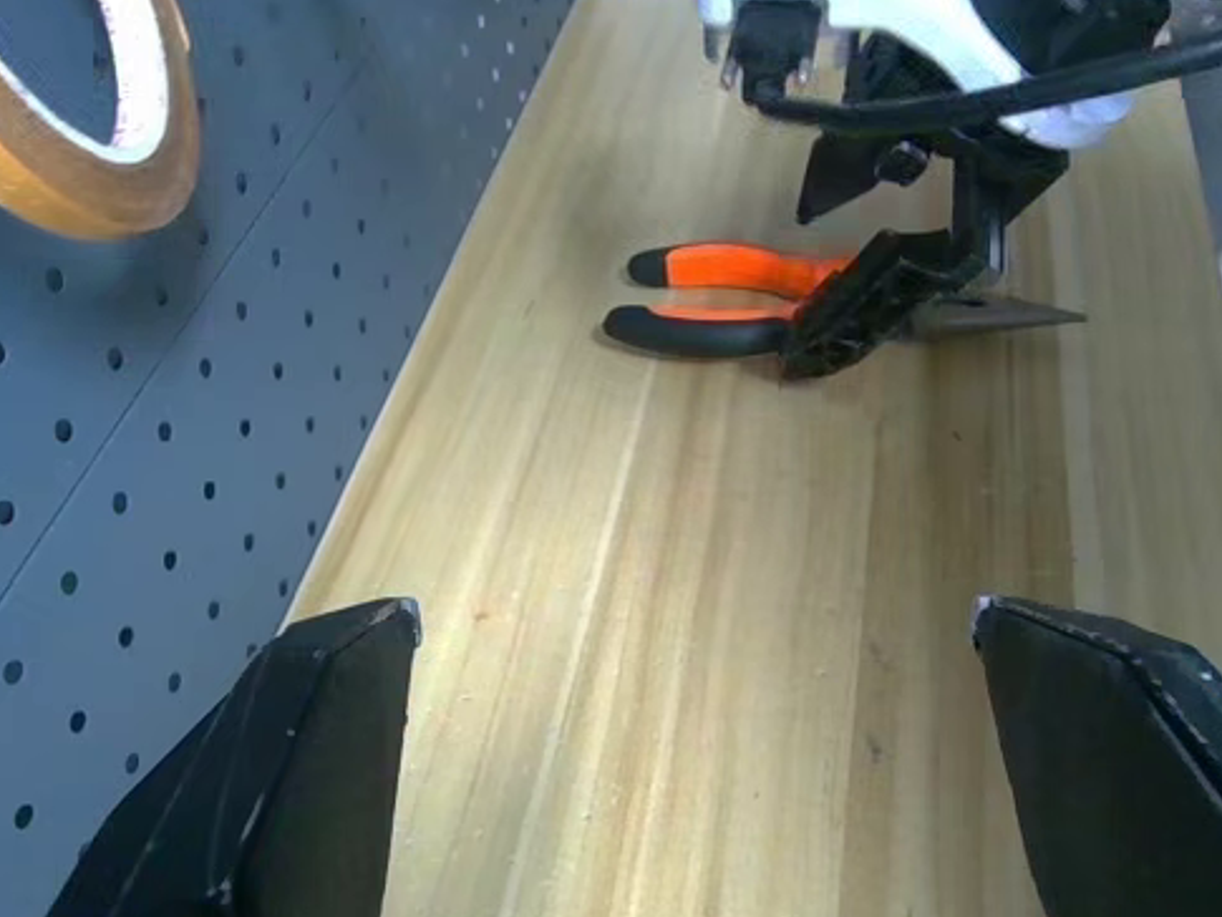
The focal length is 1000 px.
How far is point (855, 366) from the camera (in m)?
0.35
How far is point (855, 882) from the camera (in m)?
0.25
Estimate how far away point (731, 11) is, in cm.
22.9
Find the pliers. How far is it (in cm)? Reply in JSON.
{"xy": [895, 290], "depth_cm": 29.6}
